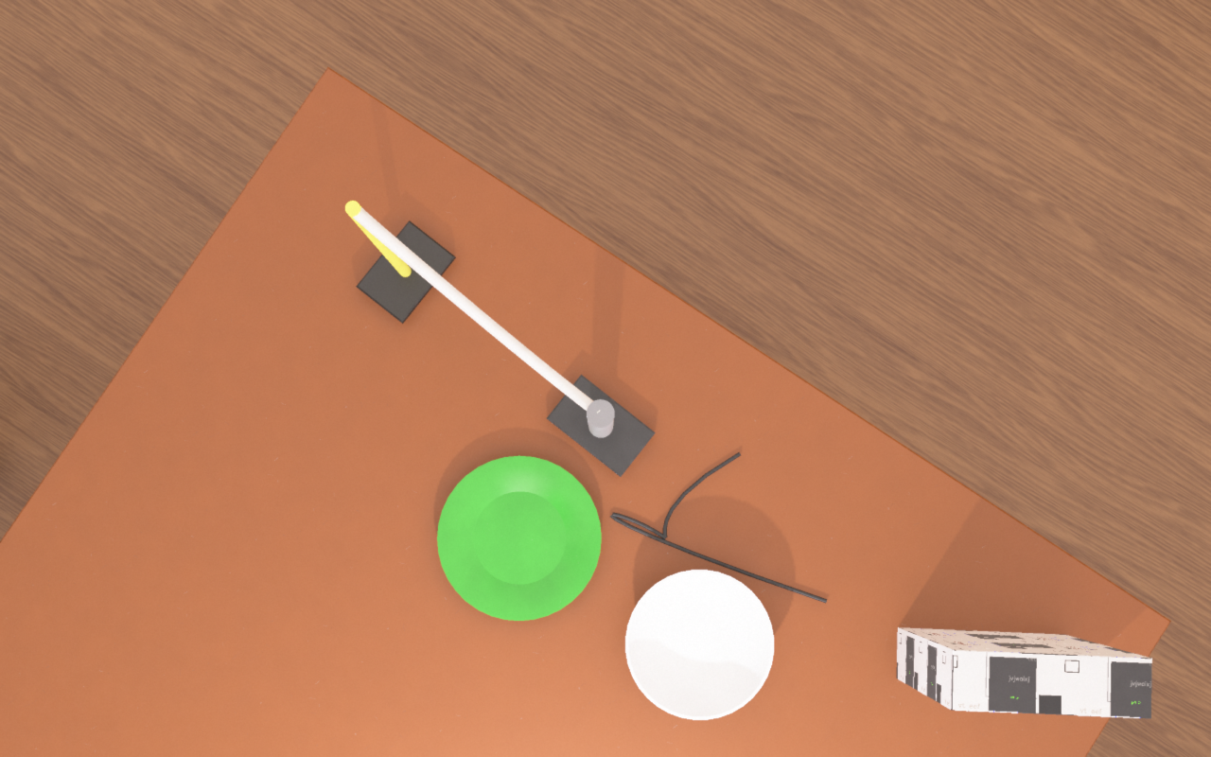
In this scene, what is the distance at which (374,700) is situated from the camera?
1.818 meters

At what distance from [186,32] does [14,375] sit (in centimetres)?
66.5

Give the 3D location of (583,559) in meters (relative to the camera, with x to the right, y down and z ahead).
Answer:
(-0.025, 0.205, 1.818)

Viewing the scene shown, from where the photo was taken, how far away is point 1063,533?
107.87 inches

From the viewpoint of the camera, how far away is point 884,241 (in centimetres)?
278.0

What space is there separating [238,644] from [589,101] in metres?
1.313

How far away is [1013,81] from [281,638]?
167.1 centimetres

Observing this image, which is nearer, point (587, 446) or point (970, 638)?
point (970, 638)

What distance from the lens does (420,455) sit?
1.840 meters

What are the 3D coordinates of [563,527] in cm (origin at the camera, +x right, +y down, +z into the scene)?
(-4.8, 17.0, 183.0)

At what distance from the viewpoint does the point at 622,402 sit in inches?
72.66

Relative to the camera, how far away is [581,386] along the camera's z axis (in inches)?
72.12

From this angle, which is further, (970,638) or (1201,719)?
(1201,719)

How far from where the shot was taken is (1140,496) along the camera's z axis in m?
2.745

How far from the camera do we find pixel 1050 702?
5.023 feet

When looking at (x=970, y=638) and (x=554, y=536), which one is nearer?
(x=970, y=638)

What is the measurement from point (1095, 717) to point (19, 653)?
1222mm

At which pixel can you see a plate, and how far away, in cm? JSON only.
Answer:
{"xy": [518, 537], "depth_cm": 182.9}
